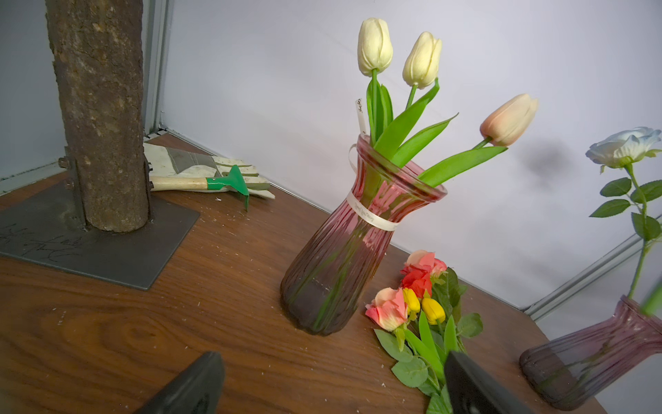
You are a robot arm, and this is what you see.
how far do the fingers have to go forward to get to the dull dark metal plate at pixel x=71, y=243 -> 13.8 centimetres.
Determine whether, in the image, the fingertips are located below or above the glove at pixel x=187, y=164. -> Below.
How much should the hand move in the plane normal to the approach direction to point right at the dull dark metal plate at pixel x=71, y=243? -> 26.1 centimetres left, 3.2 centimetres down.
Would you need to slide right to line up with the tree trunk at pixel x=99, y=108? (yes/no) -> No.
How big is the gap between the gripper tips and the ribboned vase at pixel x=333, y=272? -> 16.0 centimetres.
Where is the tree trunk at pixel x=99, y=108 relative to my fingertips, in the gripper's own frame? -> 19.5 centimetres left, 8.2 centimetres up, 15.4 centimetres forward.
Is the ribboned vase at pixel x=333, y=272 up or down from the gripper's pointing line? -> Down.
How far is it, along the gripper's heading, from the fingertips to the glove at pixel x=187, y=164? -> 35.2 centimetres.
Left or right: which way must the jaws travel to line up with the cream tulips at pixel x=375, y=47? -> Right.
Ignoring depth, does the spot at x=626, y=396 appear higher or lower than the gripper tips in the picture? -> Lower.
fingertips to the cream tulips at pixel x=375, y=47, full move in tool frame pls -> 4.2 centimetres right, 13.0 centimetres up, 20.6 centimetres forward.
